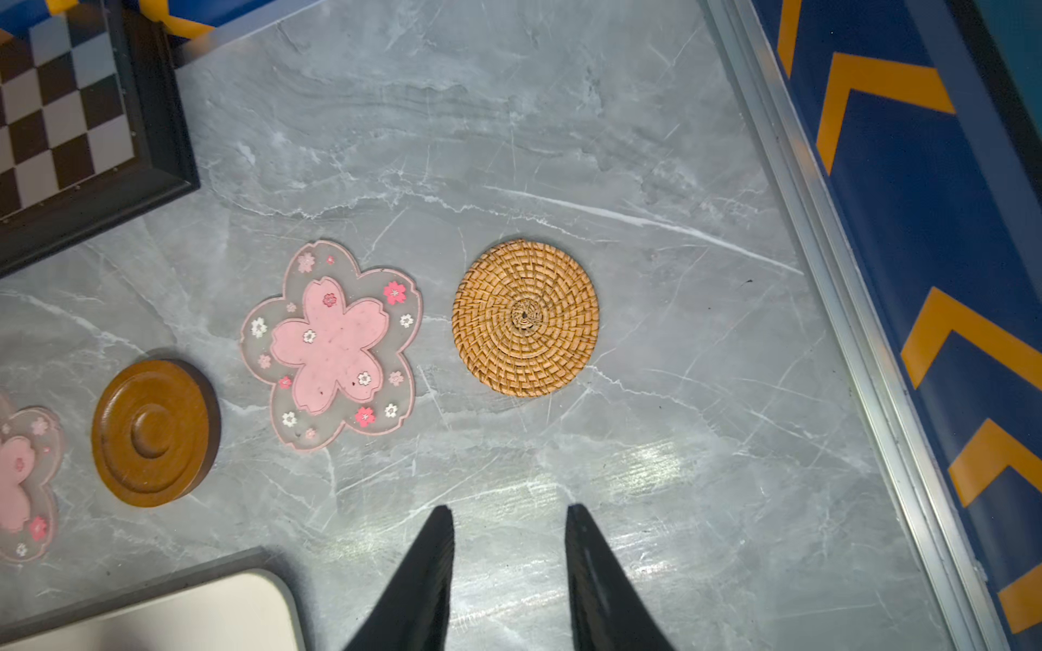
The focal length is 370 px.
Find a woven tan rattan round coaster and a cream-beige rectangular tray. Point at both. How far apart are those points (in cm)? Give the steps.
Woven tan rattan round coaster: pixel (526, 317), depth: about 26.8 cm
Cream-beige rectangular tray: pixel (236, 611), depth: about 28.1 cm
Offset across the image: about 30.7 cm
Depth offset = 28.1 - 26.8 = 1.3 cm
Total distance = sqrt(offset across the image^2 + depth offset^2) = sqrt(30.7^2 + 1.3^2) = 30.7 cm
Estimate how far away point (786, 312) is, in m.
0.249
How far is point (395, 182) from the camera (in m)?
0.294
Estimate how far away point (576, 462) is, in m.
0.260
